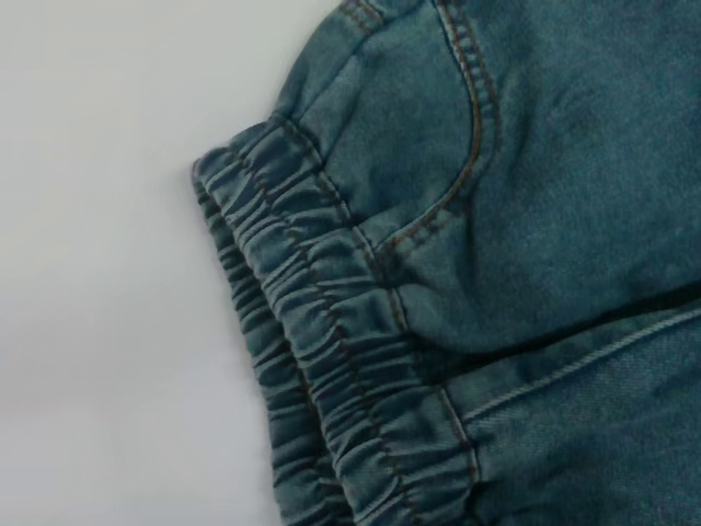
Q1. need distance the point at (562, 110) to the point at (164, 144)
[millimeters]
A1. 159 mm

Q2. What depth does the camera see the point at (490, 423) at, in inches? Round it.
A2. 9 in

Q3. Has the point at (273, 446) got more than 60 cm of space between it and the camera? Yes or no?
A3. No

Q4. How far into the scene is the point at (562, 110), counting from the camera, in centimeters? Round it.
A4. 26 cm

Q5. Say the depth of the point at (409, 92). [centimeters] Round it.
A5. 26 cm

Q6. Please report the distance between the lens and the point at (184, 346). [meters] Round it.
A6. 0.26 m

